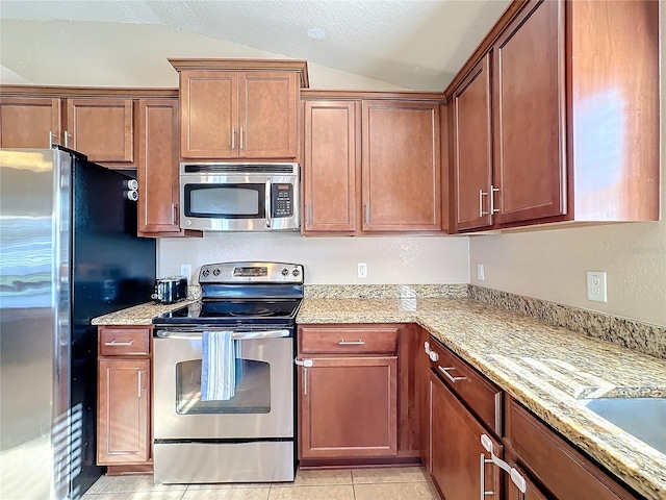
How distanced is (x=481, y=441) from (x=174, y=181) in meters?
2.09

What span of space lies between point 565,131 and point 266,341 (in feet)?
5.04

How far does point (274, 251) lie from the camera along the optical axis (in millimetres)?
2441

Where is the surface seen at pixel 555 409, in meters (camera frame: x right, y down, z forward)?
(0.50, 0.36, 0.75)

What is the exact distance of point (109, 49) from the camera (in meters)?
2.43

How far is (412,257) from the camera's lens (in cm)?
246

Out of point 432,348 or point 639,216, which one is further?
point 432,348

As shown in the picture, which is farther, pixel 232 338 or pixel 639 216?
pixel 232 338

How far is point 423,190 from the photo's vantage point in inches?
84.7

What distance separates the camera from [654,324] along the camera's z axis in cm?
108

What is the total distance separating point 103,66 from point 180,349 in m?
2.17

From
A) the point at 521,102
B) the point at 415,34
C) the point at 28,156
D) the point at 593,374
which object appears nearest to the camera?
the point at 593,374

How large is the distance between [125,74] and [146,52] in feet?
0.73

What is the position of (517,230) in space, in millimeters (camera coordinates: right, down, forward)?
(985, -103, 1785)

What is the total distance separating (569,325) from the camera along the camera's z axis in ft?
4.70

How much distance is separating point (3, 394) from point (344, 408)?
1605 mm

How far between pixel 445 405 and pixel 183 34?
288cm

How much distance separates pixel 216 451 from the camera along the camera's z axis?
1.76 m

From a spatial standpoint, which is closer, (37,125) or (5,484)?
(5,484)

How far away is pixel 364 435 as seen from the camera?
1804 millimetres

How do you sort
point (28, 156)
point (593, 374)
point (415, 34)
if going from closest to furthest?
point (593, 374) → point (28, 156) → point (415, 34)

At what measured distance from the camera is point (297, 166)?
2025mm

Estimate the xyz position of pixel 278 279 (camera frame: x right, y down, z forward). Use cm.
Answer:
(-39, 21, 237)
